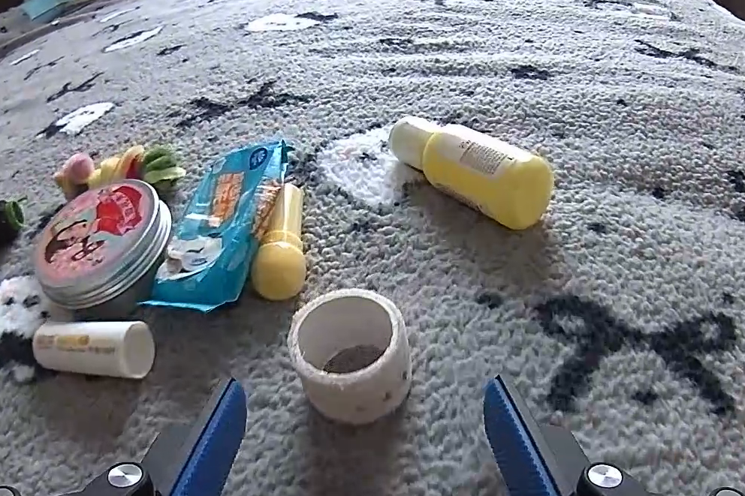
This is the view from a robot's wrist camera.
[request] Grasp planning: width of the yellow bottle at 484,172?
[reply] 1.2 inches
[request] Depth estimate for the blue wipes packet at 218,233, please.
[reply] 7.1 inches
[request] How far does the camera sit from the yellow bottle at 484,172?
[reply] 6.9 inches
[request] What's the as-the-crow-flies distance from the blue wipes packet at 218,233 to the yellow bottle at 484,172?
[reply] 4.3 inches
